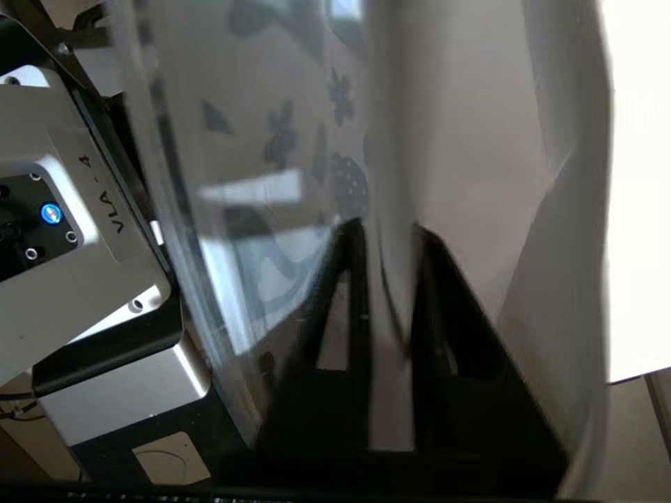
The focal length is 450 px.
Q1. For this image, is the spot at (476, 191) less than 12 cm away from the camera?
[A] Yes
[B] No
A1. B

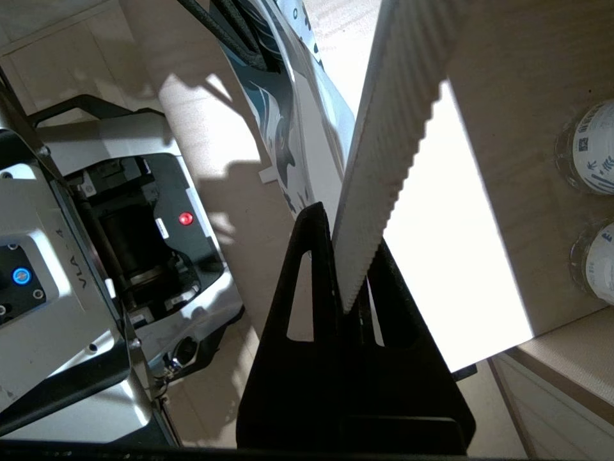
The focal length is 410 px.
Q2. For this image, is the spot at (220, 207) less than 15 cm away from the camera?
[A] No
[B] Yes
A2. A

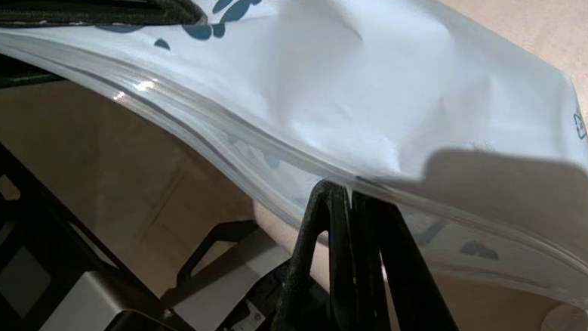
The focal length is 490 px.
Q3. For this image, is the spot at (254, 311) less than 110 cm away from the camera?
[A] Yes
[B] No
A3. A

